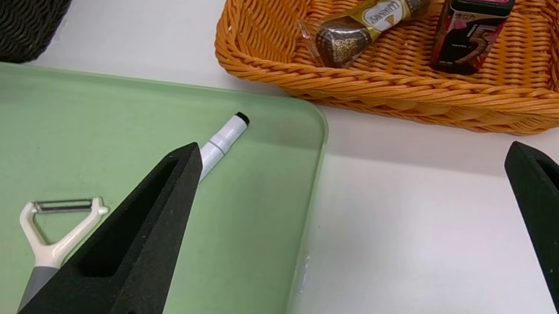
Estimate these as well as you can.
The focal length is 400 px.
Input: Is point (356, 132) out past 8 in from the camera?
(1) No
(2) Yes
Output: 2
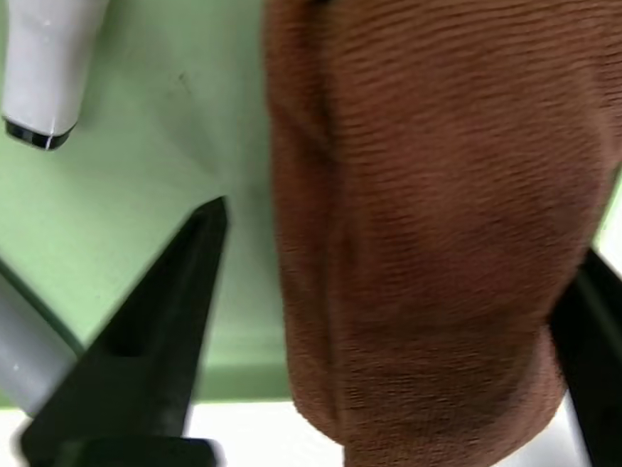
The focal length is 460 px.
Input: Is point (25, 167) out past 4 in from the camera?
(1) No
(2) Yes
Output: 2
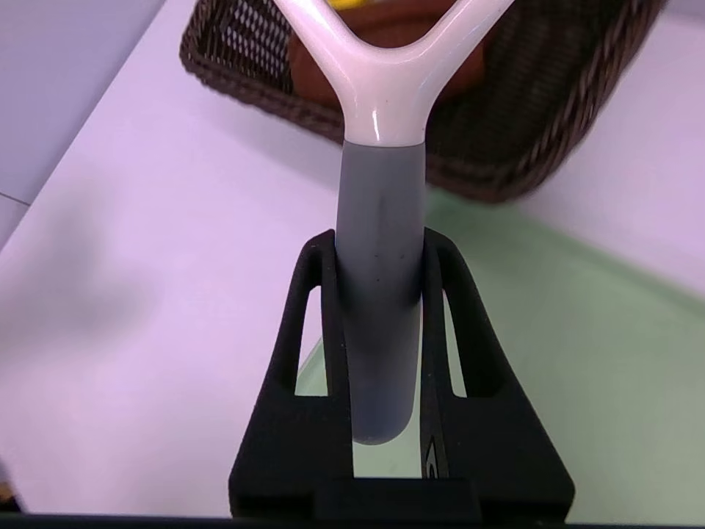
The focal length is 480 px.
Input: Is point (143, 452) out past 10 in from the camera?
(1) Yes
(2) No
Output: 1
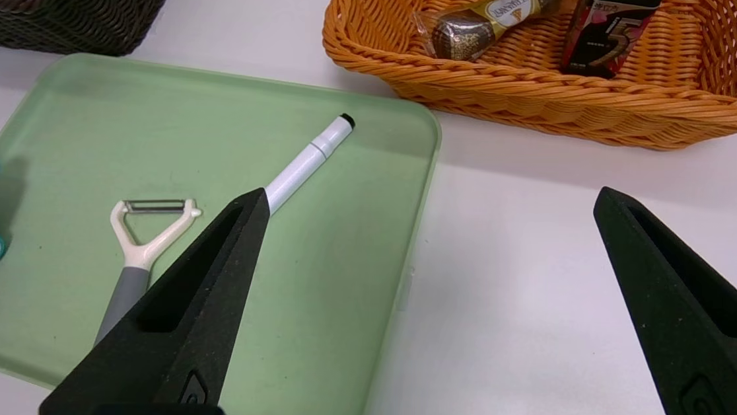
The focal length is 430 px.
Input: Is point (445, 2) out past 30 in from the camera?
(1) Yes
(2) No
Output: 2
